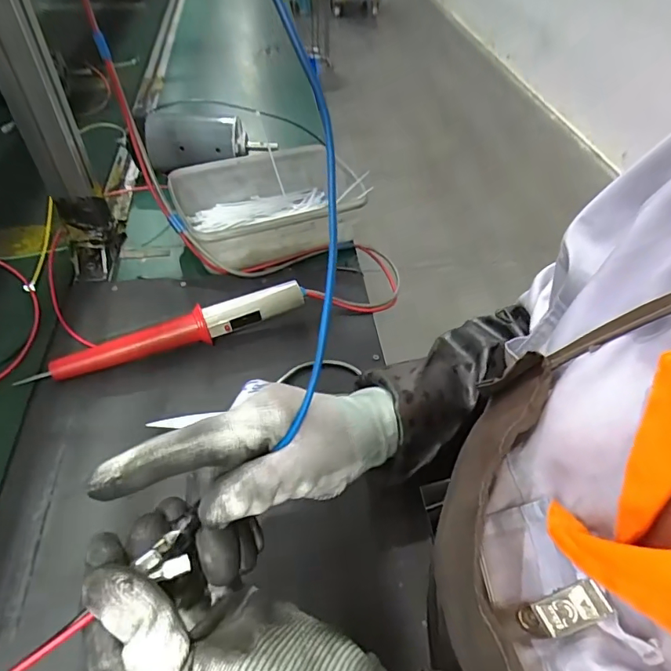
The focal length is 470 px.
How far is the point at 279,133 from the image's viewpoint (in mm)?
752

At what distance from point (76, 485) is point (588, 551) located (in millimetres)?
376

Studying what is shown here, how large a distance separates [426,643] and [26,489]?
332 mm

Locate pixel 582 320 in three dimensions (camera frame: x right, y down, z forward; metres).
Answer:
(0.120, -0.007, 0.230)

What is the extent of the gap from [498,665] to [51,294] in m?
0.539

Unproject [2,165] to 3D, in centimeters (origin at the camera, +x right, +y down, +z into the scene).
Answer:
(-44.4, -22.6, 62.7)

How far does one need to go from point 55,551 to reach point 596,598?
365mm

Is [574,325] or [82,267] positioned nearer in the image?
[574,325]

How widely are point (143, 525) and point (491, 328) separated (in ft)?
0.927

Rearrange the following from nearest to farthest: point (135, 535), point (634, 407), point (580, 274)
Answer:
point (634, 407) → point (135, 535) → point (580, 274)

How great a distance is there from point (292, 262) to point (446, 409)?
1.076 ft

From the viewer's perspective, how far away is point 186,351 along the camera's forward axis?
0.474m

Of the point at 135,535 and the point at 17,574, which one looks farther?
the point at 17,574

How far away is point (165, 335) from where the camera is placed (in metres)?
0.469

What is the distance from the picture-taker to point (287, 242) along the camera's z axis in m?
0.568

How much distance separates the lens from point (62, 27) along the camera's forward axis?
79.7 cm

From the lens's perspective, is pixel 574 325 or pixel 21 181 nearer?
pixel 574 325

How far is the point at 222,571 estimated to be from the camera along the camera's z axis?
24.0 centimetres

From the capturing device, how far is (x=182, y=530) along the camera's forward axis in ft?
0.736

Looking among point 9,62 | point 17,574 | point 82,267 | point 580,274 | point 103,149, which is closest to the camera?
point 580,274

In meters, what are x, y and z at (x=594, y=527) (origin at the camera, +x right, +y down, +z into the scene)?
(0.101, 0.075, 0.184)

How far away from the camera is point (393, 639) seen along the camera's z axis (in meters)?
0.328

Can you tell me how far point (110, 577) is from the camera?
0.203m
